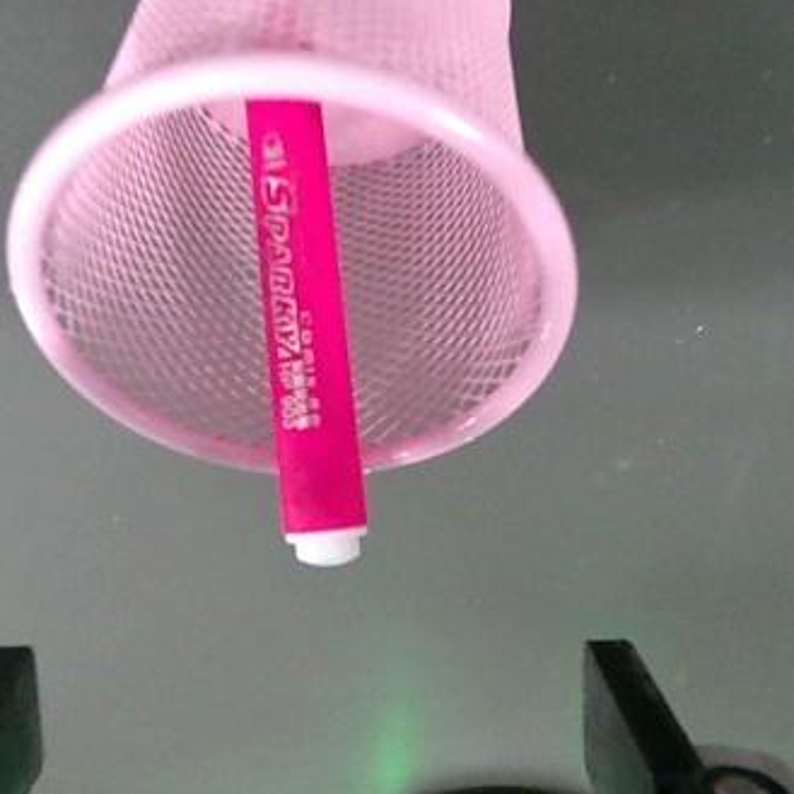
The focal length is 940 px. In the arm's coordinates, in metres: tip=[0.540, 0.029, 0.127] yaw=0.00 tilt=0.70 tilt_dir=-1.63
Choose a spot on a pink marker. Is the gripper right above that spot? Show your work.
Pink marker: pixel (310, 389)
Spot straight below the gripper: (357, 221)
Gap right in the image ≈ -0.002 m
Gap up in the image ≈ 0.041 m (measured parallel to the ground, though from here the point appears below the landing spot)
Image right, in the arm's axes = (cos(yaw), sin(yaw)) = (cos(0.00), sin(0.00)) = (1.000, 0.000)
Image up, in the arm's axes = (-sin(yaw), cos(yaw)) = (0.000, 1.000)
Move = gap right × image right + gap up × image up = -0.002 × (1.000, 0.000) + 0.041 × (0.000, 1.000) = (-0.002, 0.041) m
Target = tip + move = (0.540, 0.029) + (-0.002, 0.041) = (0.538, 0.070) m
Length of the move = √((-0.002)² + 0.041²) = 0.041 m
Lined up (within 0.02 m)? 0.041 ≥ 0.02, so no
